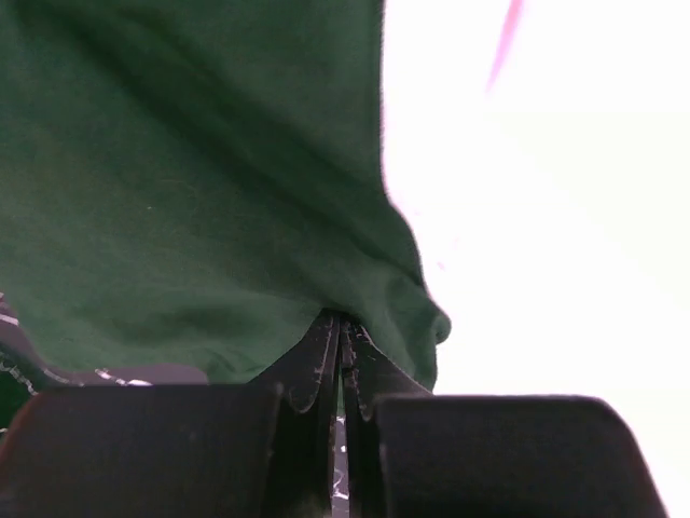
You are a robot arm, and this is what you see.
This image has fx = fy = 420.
Is the point at (273, 62) out past 2 in from the camera? Write 1 for yes and 0 for no. -> 1
Give the depth of the point at (667, 370) relative to the camera. Answer in inches. -> approx. 7.3 in
What's the camera depth reading for the point at (3, 213)? Answer in inches. -> approx. 6.3 in
So how far is the point at (251, 341) from the point at (668, 477)? Answer in inches. -> approx. 9.7 in
